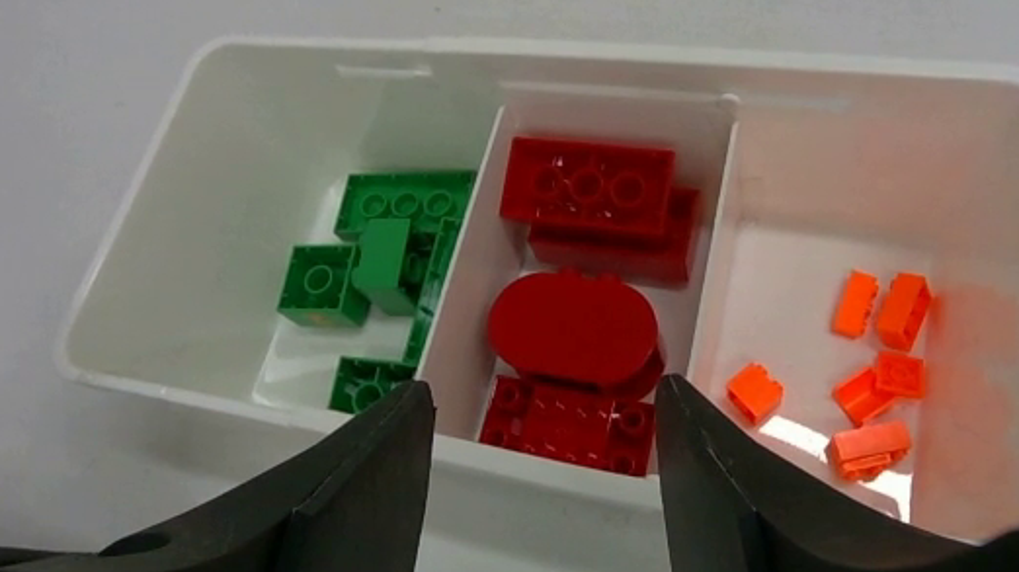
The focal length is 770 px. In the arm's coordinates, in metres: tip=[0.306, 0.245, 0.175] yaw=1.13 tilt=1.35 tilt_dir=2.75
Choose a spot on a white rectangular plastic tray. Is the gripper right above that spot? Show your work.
White rectangular plastic tray: pixel (832, 166)
Spot straight below the gripper: (600, 467)
Gap right in the picture ≈ 0.079 m
Gap up in the picture ≈ 0.112 m
Picture right, in the arm's axes = (cos(yaw), sin(yaw)) = (cos(1.13), sin(1.13)) = (0.427, 0.904)
Picture up, in the arm's axes = (-sin(yaw), cos(yaw)) = (-0.904, 0.427)
Move = gap right × picture right + gap up × picture up = 0.079 × (0.427, 0.904) + 0.112 × (-0.904, 0.427) = (-0.068, 0.119) m
New position = tip + move = (0.306, 0.245) + (-0.068, 0.119) = (0.238, 0.364) m
Distance to move = √((-0.068)² + 0.119²) = 0.137 m
Lined up (within 0.02 m)? 0.137 ≥ 0.02, so no
